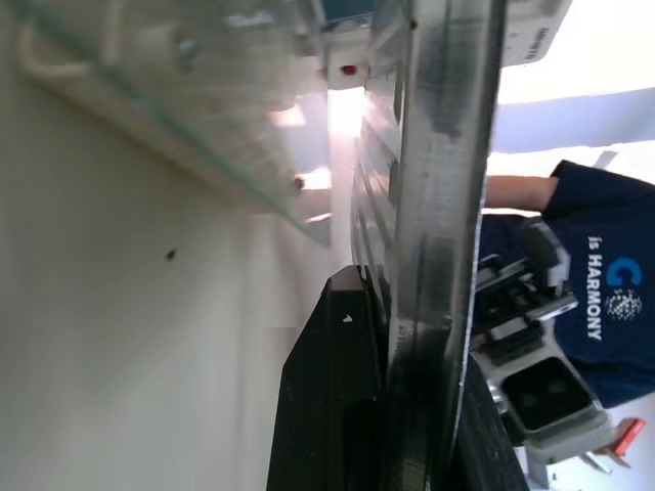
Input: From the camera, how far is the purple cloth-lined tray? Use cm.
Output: I can't answer that: there isn't a purple cloth-lined tray in the photo.
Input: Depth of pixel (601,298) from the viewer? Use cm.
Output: 76.2 cm.
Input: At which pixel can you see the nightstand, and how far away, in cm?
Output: I can't find the nightstand in this picture.
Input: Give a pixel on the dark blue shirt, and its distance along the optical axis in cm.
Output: (603,298), 76.1 cm
